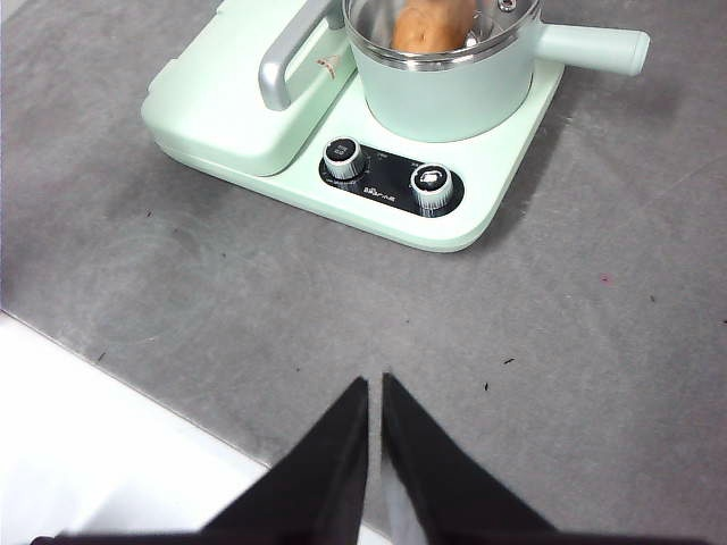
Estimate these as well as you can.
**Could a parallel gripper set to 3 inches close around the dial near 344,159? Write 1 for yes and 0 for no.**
1

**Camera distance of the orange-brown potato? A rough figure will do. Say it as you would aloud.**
sixteen inches

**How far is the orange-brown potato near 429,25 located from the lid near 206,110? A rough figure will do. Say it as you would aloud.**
eight inches

